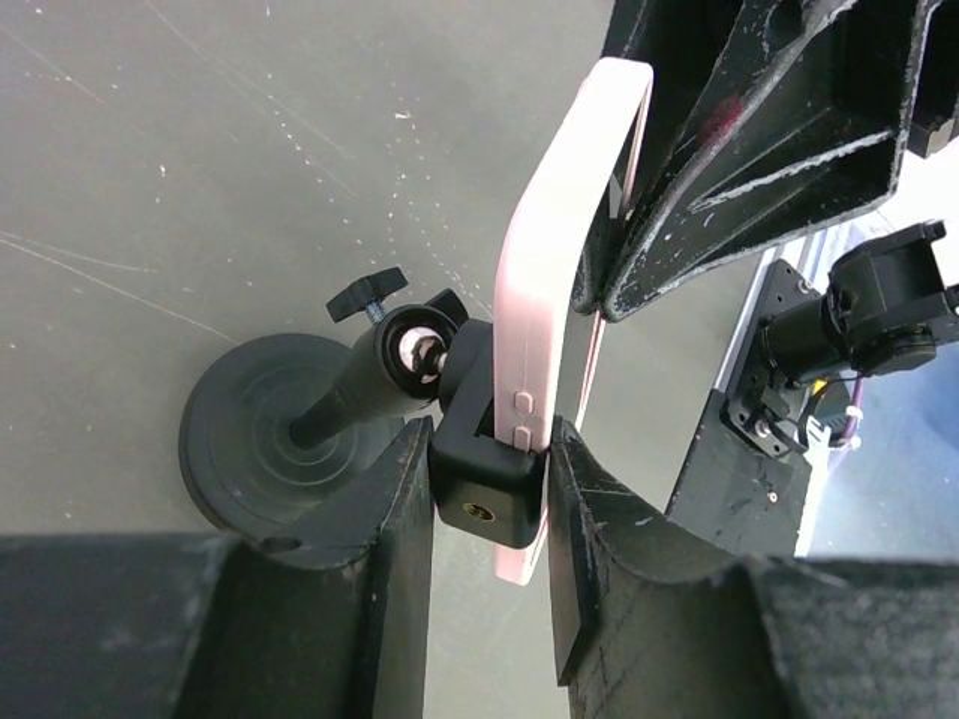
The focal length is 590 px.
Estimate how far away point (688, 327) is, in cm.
47.1
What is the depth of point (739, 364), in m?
0.476
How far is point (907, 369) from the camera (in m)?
0.408
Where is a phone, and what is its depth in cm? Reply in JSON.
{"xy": [544, 343], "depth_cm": 9.5}
